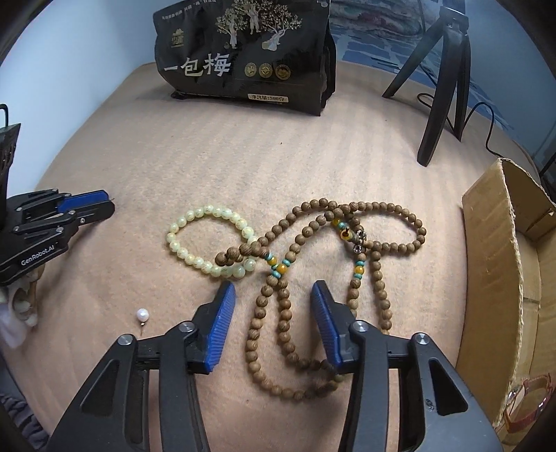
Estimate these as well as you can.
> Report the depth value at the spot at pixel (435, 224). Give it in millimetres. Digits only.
133
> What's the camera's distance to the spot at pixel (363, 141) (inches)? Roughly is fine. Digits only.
7
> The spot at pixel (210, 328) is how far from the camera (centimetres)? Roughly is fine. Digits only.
8
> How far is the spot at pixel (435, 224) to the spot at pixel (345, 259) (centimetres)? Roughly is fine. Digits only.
9
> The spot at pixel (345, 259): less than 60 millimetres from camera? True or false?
false
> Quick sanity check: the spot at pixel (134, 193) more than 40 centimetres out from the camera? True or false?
false
